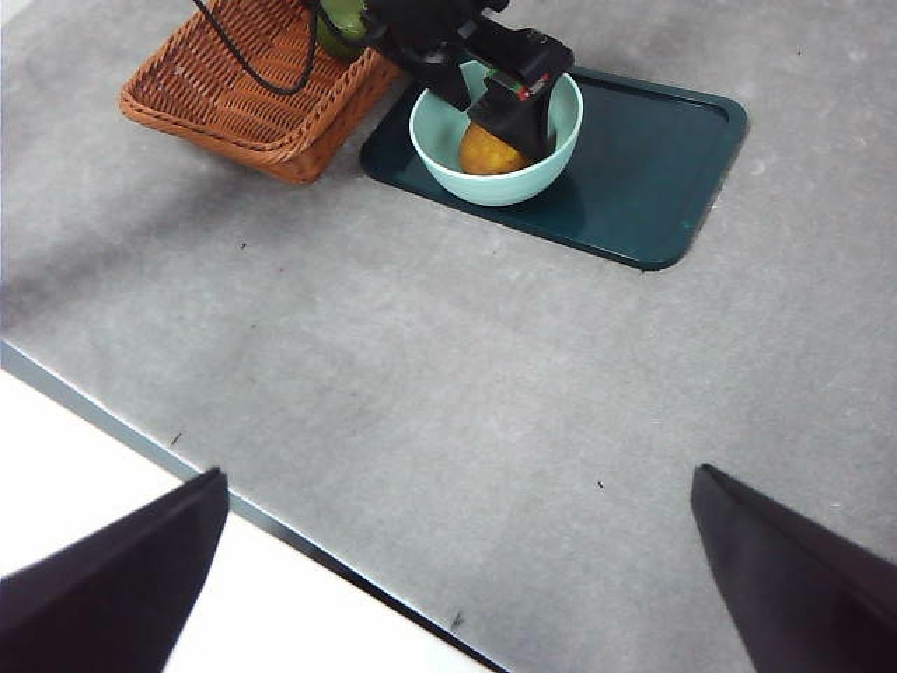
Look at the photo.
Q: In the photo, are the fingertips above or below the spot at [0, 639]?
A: above
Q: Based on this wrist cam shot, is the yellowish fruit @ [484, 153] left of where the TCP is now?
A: no
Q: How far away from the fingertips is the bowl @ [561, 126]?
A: roughly 373 mm
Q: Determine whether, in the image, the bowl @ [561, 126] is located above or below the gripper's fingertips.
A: above
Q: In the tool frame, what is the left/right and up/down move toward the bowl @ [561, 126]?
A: right by 71 mm and up by 47 mm
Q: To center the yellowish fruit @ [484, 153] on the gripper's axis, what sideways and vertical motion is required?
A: right by 17 mm and up by 31 mm
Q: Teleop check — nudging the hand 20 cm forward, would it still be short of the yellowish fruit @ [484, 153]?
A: yes
